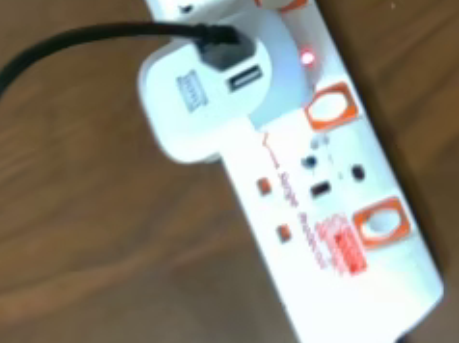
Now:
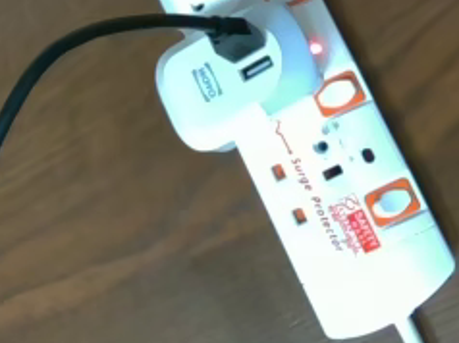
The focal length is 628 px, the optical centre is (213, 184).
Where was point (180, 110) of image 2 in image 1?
[162, 119]
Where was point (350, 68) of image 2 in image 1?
[342, 80]
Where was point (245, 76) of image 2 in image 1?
[232, 86]
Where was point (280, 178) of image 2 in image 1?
[266, 192]
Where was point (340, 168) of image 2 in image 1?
[328, 185]
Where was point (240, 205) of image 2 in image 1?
[223, 217]
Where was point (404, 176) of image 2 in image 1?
[394, 196]
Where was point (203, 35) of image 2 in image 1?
[189, 42]
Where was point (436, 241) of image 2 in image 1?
[425, 265]
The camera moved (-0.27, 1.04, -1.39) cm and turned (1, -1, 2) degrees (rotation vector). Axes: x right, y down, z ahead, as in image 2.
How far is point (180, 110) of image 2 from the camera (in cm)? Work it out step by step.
In image 1: (162, 119)
Lens distortion: small
Corrected for the turn = (162, 119) rotated by (-1, 1, -2) degrees = (171, 132)
Parallax in y = 132 - 110 = 22 px
Pixels from centre = 132 - 184 = -52 px
Depth = (focal length * move down - pixels from centre * move ahead) / parallax = (628 * 1.04 - (-52) * (-1.39)) / 22 = (653.12 - 72.28) / 22 = 580.84 / 22 = 26.4 cm
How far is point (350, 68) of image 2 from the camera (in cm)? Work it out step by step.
In image 1: (342, 80)
Lens distortion: small
Corrected for the turn = (342, 80) rotated by (-1, 1, -2) degrees = (350, 86)
Parallax in y = 86 - 68 = 18 px
Pixels from centre = 86 - 184 = -98 px
Depth = (focal length * move down - pixels from centre * move ahead) / parallax = (628 * 1.04 - (-98) * (-1.39)) / 18 = (653.12 - 136.22) / 18 = 516.9 / 18 = 28.7 cm
